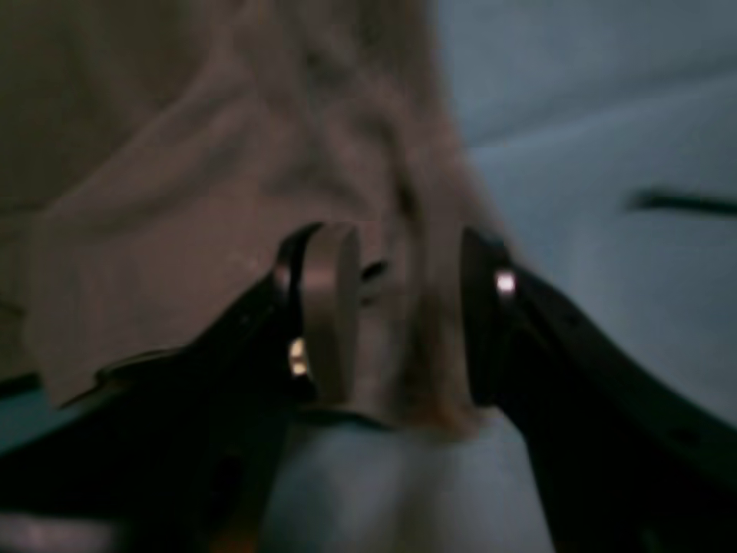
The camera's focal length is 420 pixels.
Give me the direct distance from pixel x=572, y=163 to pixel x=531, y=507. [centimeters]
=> 13.0 centimeters
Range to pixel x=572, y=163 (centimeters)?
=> 14.8 centimeters
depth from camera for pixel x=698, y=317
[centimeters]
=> 13.6 centimeters
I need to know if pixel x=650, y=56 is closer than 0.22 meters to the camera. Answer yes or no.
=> yes
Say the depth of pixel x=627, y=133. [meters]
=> 0.141 meters
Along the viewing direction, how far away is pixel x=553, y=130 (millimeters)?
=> 150 millimeters
